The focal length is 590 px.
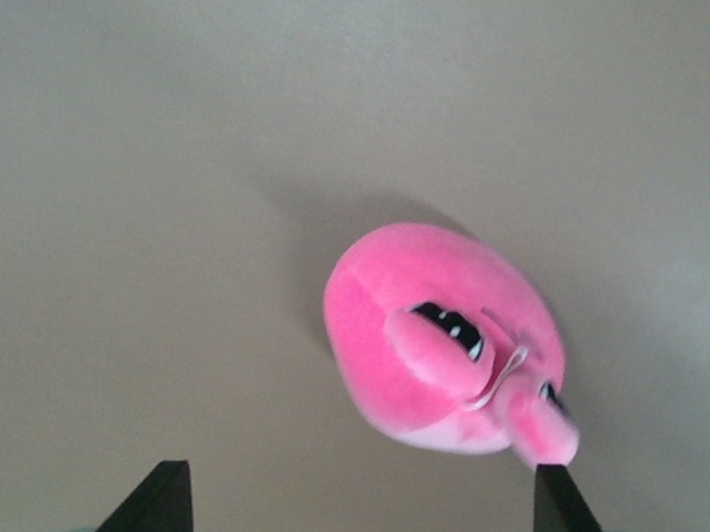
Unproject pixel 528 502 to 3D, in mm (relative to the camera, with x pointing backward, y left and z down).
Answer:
(-513, -157, 215)

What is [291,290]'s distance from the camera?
510 millimetres

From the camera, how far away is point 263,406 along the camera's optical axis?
0.539m

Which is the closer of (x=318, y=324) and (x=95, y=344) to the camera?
(x=318, y=324)

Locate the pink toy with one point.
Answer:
[442, 348]

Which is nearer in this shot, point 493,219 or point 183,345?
point 493,219

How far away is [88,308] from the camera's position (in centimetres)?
54.5

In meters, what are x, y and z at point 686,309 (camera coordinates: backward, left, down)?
(-0.466, -0.277, 0.036)

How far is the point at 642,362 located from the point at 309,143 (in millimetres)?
336

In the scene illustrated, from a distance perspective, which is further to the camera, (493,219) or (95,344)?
(95,344)

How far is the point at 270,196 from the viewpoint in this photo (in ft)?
1.623

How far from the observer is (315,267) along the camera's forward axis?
50.2 cm

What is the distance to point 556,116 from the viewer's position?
0.452 m

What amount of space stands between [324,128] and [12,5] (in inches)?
10.73

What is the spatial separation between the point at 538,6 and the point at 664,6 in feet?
0.298

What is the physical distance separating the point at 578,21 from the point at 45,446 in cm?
61.2

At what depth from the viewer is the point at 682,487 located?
19.58 inches

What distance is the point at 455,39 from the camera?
17.75 inches
